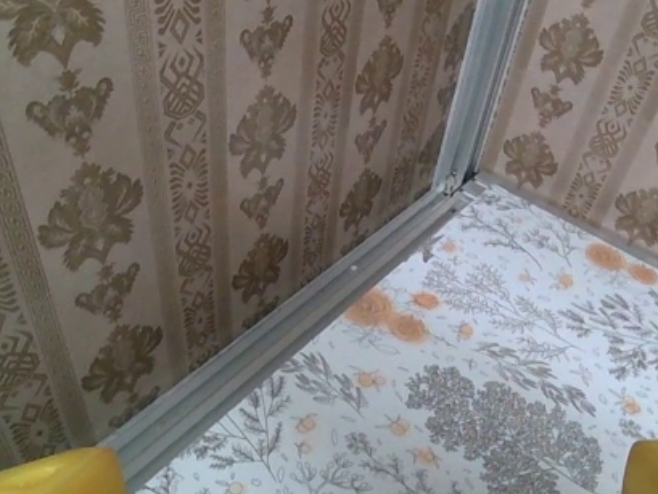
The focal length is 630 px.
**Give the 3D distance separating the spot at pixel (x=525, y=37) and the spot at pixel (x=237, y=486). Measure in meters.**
0.521 meters.

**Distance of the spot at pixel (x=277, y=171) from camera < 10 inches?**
No.

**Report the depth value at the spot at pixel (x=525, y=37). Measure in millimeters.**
651 millimeters.

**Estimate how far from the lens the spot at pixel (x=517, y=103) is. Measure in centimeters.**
69.4 centimeters.

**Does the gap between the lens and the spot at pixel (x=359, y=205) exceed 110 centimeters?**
No.

